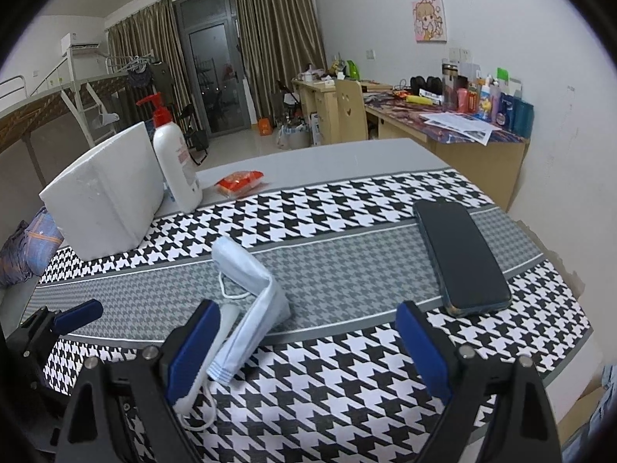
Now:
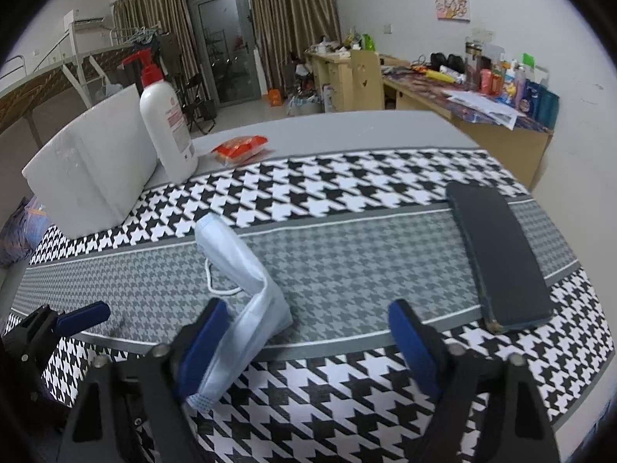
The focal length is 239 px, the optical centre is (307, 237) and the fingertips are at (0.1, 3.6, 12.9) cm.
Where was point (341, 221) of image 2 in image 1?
[325, 239]
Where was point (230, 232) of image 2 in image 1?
[242, 249]
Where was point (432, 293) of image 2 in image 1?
[399, 288]
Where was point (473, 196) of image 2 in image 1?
[437, 211]
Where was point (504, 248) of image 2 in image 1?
[463, 250]
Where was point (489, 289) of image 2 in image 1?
[446, 282]
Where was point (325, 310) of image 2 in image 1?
[315, 305]
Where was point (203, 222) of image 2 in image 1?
[219, 242]
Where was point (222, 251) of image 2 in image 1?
[237, 264]
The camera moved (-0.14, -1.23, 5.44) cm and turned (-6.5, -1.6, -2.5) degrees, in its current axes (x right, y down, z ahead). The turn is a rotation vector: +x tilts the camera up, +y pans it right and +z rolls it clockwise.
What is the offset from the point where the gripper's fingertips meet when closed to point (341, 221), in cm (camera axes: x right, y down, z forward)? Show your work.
Match in image 1: (325, 239)
Lens distortion: small
With the camera's turn undone = (325, 239) rotated by (6.5, 1.6, 2.5) degrees = (332, 213)
Disparity in x = 332 - 341 = -9 px, too small to triangulate
Depth: about 20.9 cm
Right of the camera = (x - centre x) * depth / focal length = (341 - 307) * 20.9 / 239 = 3.0 cm
Down from the camera = (y - centre y) * depth / focal length = (221 - 237) * 20.9 / 239 = -1.4 cm
Offset = (right, down, depth) - fingertips = (3.0, -1.4, 20.9) - (0.1, 3.6, 12.9) = (2.9, -5.0, 8.0) cm
Between the fingers? no
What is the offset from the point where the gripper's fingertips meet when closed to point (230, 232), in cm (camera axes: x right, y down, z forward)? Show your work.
Match in image 1: (242, 249)
Lens distortion: small
With the camera's turn undone = (242, 249) rotated by (6.5, 1.6, 2.5) degrees = (249, 219)
Disparity in x = 249 - 230 = 19 px
Pixels from centre = 249 - 307 = -58 px
Depth = (focal length * move right - pixels from centre * move ahead) / disparity = (239 * (-0.14) - (-58) * 5.44) / 19 = (-33.46 - (-315.52)) / 19 = 282.06 / 19 = 14.8 cm
Right of the camera = (x - centre x) * depth / focal length = (230 - 307) * 14.8 / 239 = -4.8 cm
Down from the camera = (y - centre y) * depth / focal length = (232 - 237) * 14.8 / 239 = -0.3 cm
Offset = (right, down, depth) - fingertips = (-4.8, -0.3, 14.8) - (0.1, 3.6, 12.9) = (-4.9, -3.9, 1.9) cm
Between the fingers? no
